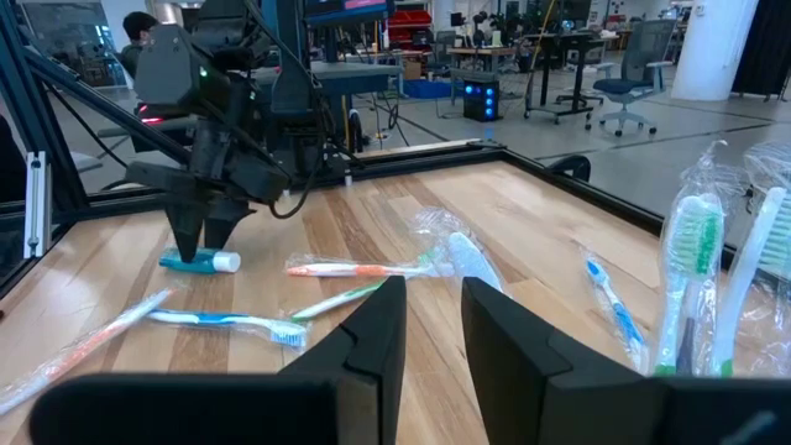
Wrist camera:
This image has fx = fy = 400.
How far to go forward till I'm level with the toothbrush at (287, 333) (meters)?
Estimated 0.186 m.
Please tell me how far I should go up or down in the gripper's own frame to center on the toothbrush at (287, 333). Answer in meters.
It's 0.148 m down.
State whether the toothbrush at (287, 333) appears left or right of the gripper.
Left, I think.
